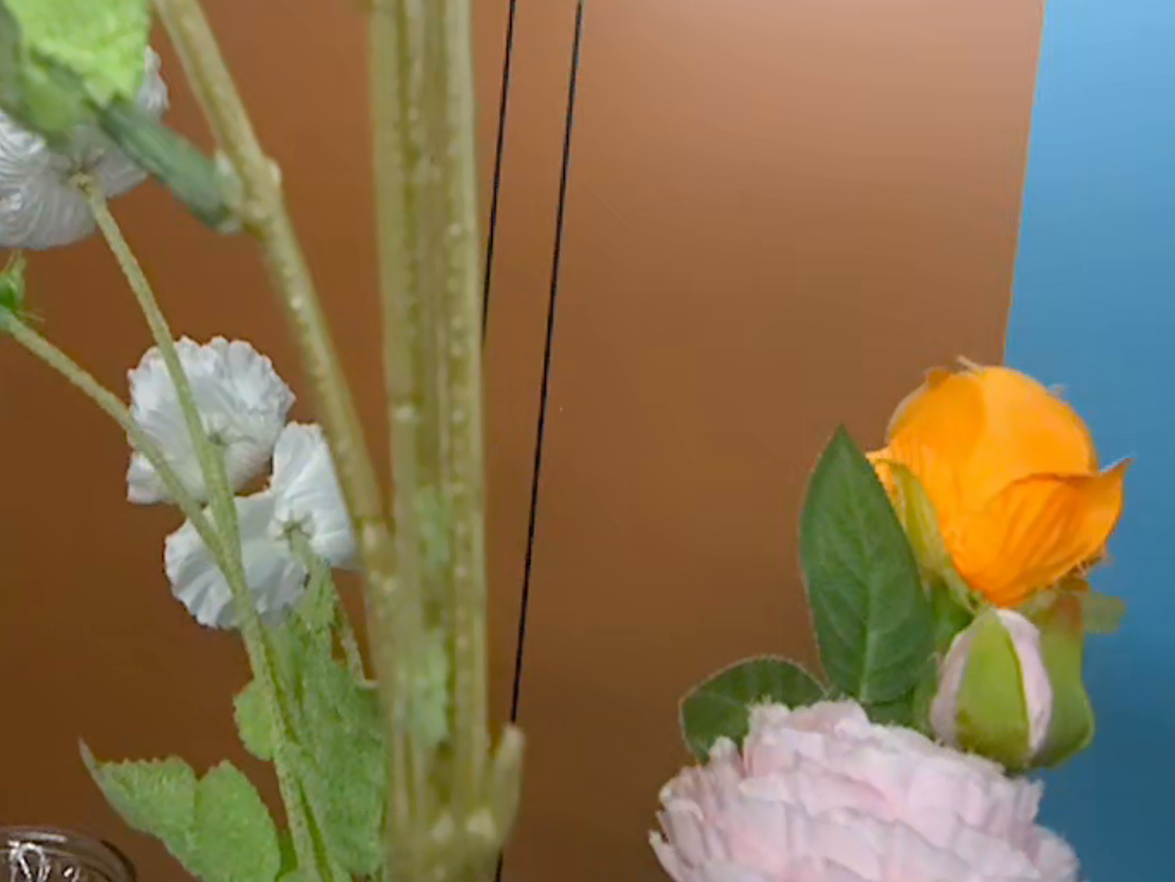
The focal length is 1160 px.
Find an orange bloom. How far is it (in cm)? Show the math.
Position in the image: (998, 452)
Edge pixels: (941, 536), (1072, 410)
Apparent span = √((1072 - 941)² + (536 - 410)²) = 182 px
Physical span ≈ 4.5 cm
Distance from the camera = focal length × physical span / apparent span = 1160 × 4.5 / 182 = 28.7 cm
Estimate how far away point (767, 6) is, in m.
0.531
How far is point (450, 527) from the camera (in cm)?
8.7
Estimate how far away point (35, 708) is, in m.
0.724
